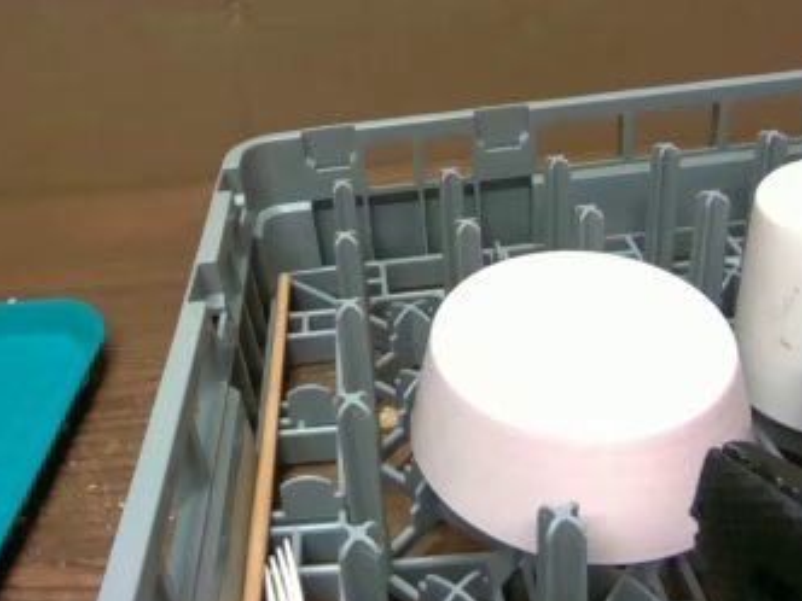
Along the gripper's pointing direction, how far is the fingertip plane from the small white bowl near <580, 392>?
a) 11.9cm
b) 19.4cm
a
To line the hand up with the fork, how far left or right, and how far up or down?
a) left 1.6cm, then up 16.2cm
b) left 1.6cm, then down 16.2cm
b
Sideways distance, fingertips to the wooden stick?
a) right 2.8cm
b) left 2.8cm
b
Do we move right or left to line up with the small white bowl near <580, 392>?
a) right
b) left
a
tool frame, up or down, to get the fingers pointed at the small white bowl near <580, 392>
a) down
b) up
a
